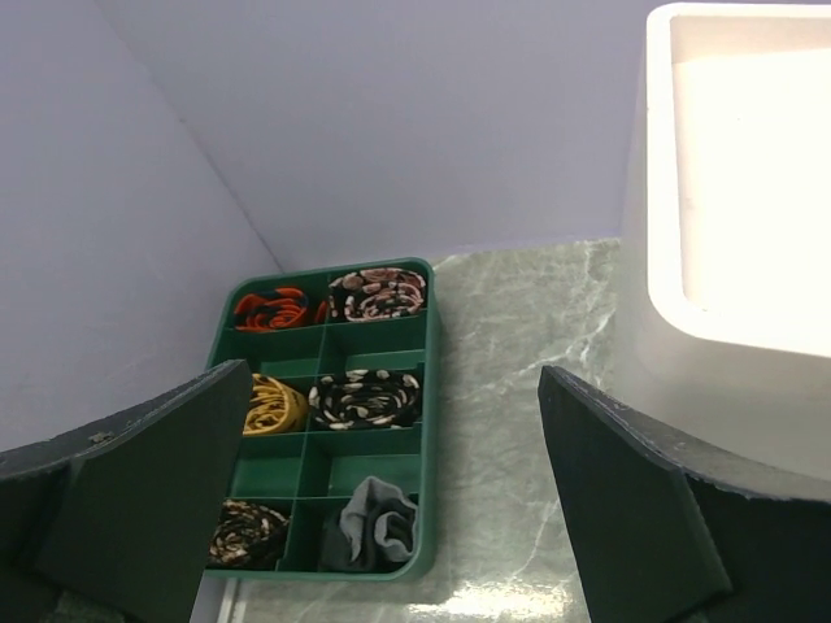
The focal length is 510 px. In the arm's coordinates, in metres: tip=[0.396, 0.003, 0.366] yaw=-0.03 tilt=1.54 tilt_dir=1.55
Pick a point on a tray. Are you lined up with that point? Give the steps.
Tray: pixel (304, 474)
Where the gripper would land if lowered vertically: (504, 588)
Error right in the image ≈ -0.165 m
Error up in the image ≈ 0.086 m
Image right, in the arm's axes = (cos(yaw), sin(yaw)) = (cos(-0.03), sin(-0.03)) = (1.000, -0.030)
Image up, in the arm's axes = (-sin(yaw), cos(yaw)) = (0.030, 1.000)
Move = error right · image right + error up · image up = -0.165 · (1.000, -0.030) + 0.086 · (0.030, 1.000) = (-0.162, 0.091) m
Target = tip + move = (0.396, 0.003) + (-0.162, 0.091) = (0.234, 0.094) m
Length of the move = √((-0.162)² + 0.091²) = 0.186 m
Lined up (within 0.02 m)? 0.186 ≥ 0.02, so no
